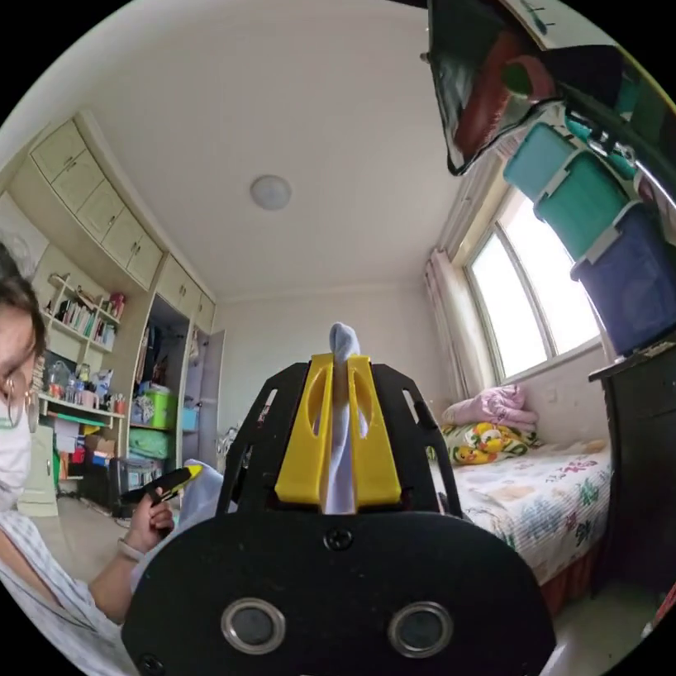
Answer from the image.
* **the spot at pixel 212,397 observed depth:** 153.5 in
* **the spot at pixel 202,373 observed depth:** 163.8 in
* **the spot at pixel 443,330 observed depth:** 149.9 in
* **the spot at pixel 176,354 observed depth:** 140.5 in
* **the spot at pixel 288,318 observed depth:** 183.0 in
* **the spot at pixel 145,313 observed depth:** 109.4 in
